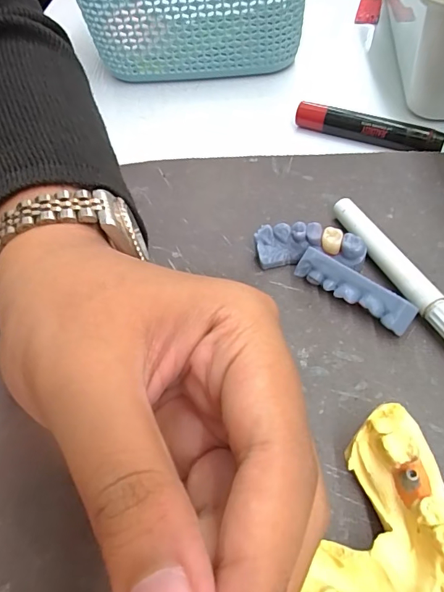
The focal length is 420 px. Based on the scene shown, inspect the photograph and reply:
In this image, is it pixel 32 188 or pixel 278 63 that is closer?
pixel 32 188

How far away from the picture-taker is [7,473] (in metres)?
0.161

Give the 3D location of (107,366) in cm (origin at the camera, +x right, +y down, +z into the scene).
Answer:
(-2.5, 1.5, 9.5)

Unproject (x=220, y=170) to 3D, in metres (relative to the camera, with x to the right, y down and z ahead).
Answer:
(-0.001, -0.074, 0.245)

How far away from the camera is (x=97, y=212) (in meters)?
0.150

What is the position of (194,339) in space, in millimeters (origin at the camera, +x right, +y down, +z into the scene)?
(-6, 11, 106)

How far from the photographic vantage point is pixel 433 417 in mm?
153

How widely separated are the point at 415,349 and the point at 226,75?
0.246 meters

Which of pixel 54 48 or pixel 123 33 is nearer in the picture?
pixel 54 48

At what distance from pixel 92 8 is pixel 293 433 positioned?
0.305 m

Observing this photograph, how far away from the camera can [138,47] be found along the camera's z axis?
0.292 metres

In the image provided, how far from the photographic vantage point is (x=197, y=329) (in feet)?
0.348

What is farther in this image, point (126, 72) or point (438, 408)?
point (126, 72)

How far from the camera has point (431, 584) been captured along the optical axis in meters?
0.110

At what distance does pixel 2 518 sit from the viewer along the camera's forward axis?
15.3 centimetres

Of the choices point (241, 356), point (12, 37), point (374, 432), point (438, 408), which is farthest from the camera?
point (12, 37)

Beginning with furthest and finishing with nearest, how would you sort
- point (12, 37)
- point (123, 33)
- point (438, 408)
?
1. point (123, 33)
2. point (12, 37)
3. point (438, 408)

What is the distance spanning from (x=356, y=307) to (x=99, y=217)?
0.111 m

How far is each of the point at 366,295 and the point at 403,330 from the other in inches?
0.79

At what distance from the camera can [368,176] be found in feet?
0.752

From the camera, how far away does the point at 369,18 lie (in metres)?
0.347

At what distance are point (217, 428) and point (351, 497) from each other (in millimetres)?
63
